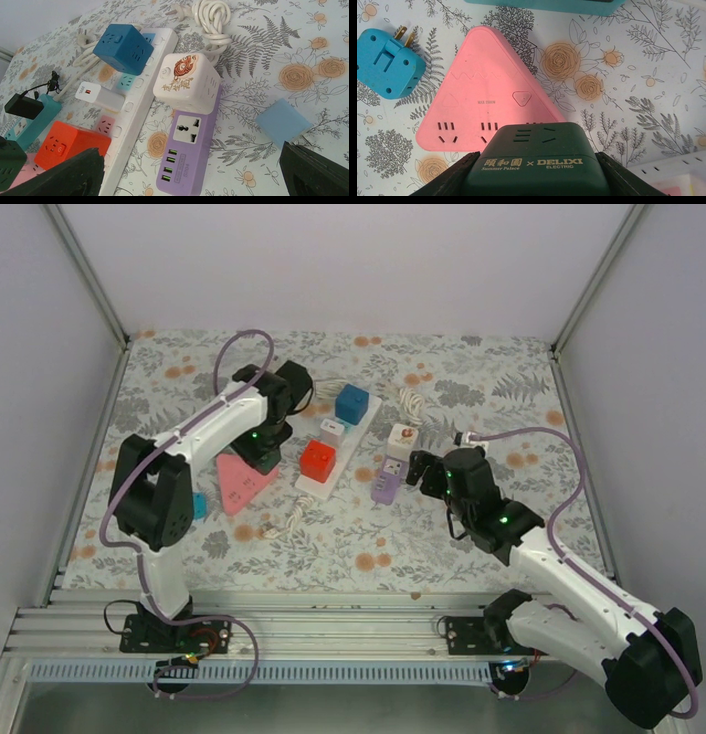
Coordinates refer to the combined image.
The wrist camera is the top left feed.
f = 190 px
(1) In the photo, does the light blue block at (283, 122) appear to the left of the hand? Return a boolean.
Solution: false
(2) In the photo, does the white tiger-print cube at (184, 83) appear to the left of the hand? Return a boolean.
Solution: true
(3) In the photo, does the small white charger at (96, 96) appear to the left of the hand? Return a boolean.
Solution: true
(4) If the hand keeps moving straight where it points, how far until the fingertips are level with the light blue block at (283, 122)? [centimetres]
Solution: about 10.6 centimetres
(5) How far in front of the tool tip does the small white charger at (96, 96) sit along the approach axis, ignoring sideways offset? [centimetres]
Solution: about 16.6 centimetres
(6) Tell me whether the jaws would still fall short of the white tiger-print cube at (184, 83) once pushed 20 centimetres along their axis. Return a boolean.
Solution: false
